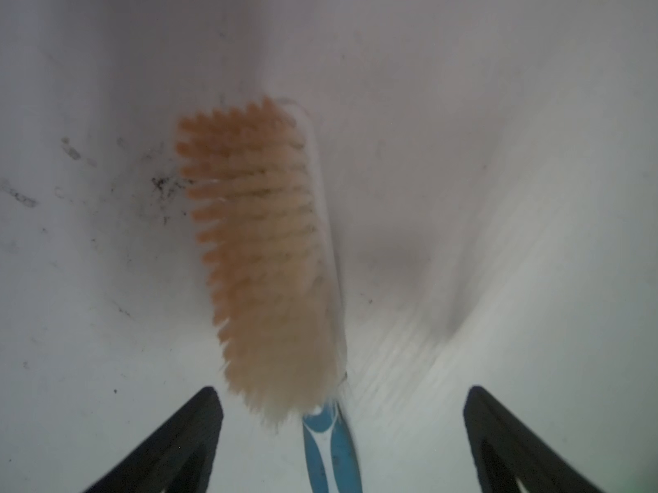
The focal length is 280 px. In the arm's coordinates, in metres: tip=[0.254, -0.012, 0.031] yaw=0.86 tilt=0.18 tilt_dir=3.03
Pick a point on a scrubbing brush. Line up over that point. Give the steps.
Scrubbing brush: at (251, 153)
Spot straight below the gripper: (348, 353)
Offset right in the image ≈ -0.022 m
Offset up in the image ≈ 0.076 m
Image right, in the arm's axes = (cos(yaw), sin(yaw)) = (cos(0.86), sin(0.86)) = (0.652, 0.758)
Image up, in the arm's axes = (-sin(yaw), cos(yaw)) = (-0.758, 0.652)
Move = offset right × image right + offset up × image up = -0.022 × (0.652, 0.758) + 0.076 × (-0.758, 0.652) = (-0.072, 0.033) m
Goal = tip + move = (0.254, -0.012) + (-0.072, 0.033) = (0.182, 0.021) m
Distance to move = √((-0.072)² + 0.033²) = 0.079 m
Lined up before the move (within 0.02 m)? 0.079 ≥ 0.02, so no
